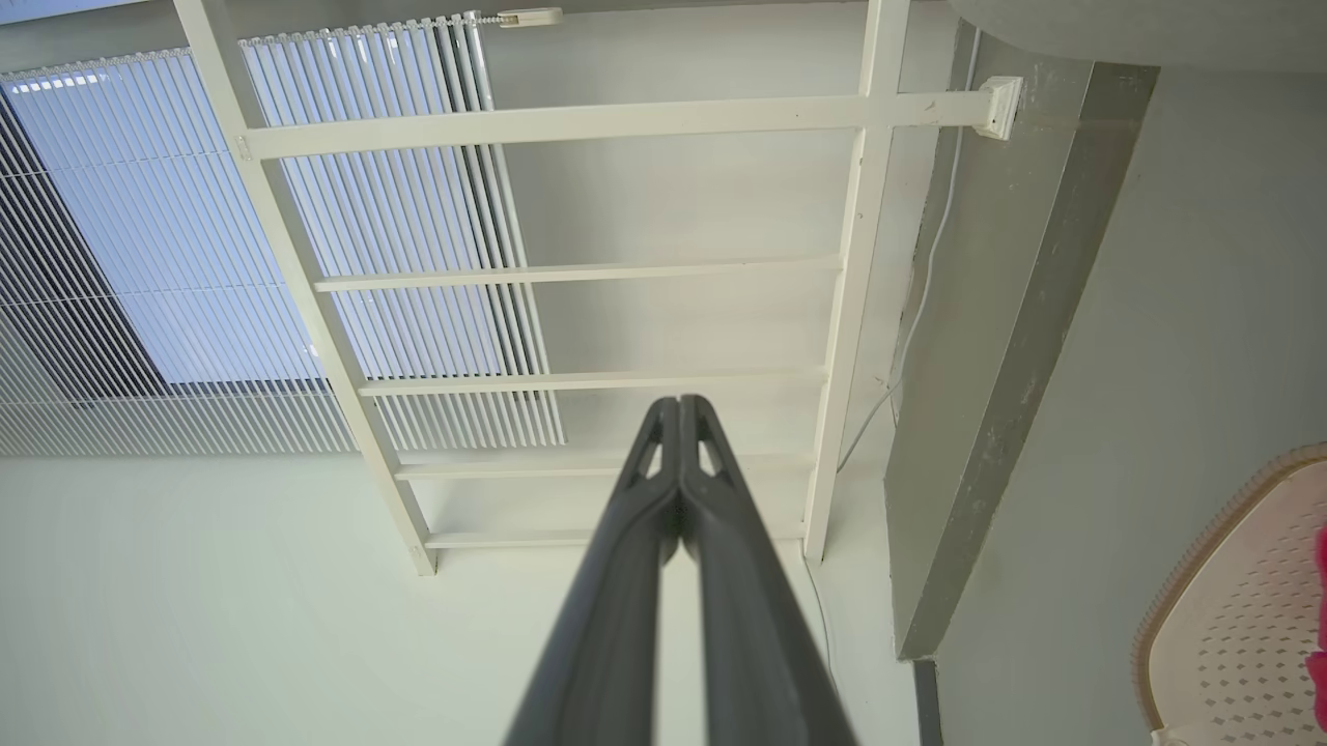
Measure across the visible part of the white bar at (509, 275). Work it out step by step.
Real size ≈ 82.7 cm
Opposite edges: (314, 284), (840, 261)
Size in pixels = √((840 - 314)² + (284 - 261)²) = 527 px
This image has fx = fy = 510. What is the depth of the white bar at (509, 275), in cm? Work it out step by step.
Distance = focal length · real size / size in pixels = 510 · 82.7 / 527 = 80.0 cm
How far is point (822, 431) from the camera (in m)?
0.903
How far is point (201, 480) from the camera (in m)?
1.284
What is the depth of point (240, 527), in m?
1.232
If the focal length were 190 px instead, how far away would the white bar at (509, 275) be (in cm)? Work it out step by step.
Distance = focal length · real size / size in pixels = 190 · 82.7 / 527 = 29.8 cm
